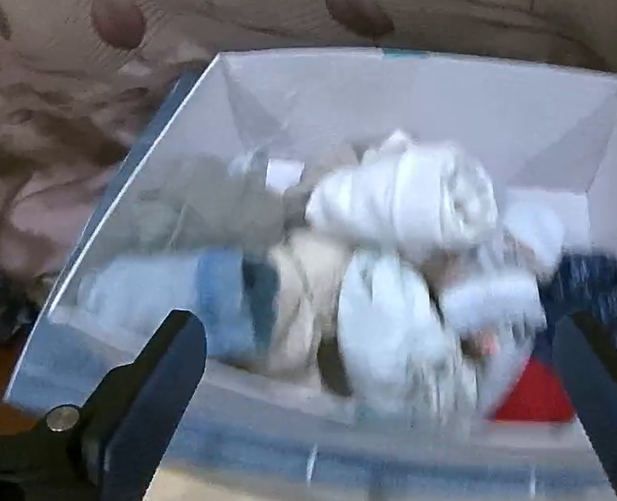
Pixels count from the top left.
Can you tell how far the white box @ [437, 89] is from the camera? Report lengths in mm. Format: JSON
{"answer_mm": 309}
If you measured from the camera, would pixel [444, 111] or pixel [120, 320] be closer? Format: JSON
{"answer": "pixel [120, 320]"}
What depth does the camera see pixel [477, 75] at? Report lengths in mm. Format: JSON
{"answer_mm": 289}
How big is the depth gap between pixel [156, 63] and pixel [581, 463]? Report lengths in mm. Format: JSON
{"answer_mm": 296}
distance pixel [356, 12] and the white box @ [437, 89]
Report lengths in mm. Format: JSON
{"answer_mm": 114}
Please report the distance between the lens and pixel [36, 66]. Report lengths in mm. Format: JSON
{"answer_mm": 505}
